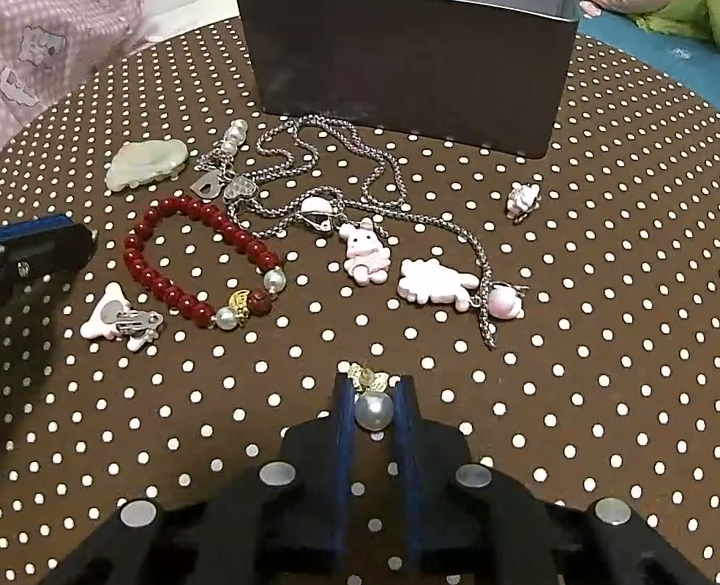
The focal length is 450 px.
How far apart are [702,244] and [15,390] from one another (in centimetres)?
29.3

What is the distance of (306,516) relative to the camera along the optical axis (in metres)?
0.068

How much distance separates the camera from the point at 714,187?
0.572ft

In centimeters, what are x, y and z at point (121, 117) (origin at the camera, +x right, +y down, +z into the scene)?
(-14.4, -10.4, 23.1)

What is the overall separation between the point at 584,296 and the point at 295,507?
124 mm

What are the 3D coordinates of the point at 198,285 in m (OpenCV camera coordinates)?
(-0.060, -0.002, 0.160)

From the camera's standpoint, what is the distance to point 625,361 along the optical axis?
0.133 metres

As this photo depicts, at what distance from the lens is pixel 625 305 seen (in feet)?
0.471

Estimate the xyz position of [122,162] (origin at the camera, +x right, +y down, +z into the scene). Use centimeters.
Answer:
(-11.4, -6.1, 18.8)

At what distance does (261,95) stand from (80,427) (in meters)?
0.171

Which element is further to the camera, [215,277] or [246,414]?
[215,277]

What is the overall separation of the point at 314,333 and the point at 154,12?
1.445 metres

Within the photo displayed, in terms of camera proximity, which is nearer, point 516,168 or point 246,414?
point 246,414

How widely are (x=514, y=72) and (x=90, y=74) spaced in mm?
1023

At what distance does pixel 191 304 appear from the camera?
0.150 m

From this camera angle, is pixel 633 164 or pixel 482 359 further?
pixel 633 164

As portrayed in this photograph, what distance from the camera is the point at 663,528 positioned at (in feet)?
0.329

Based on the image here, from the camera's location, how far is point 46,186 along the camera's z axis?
0.203 metres

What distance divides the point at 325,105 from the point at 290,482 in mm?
175

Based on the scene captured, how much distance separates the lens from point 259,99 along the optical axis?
22.4cm

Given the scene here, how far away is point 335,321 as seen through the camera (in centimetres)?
14.9

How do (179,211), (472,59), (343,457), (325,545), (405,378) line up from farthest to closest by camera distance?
(179,211)
(472,59)
(405,378)
(343,457)
(325,545)

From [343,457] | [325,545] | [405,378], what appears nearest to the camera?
[325,545]
